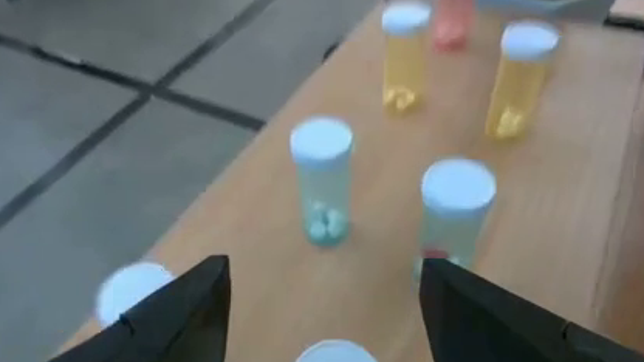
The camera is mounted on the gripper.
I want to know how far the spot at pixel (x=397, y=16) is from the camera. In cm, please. 28.6 centimeters.
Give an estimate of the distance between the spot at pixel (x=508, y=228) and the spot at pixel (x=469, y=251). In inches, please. 1.7 inches.
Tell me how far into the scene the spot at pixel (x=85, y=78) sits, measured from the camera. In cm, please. 217.2 centimeters.
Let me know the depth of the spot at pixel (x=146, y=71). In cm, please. 218.8 centimeters.
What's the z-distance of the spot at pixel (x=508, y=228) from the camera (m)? 0.251 meters.
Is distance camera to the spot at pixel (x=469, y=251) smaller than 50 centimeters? Yes.
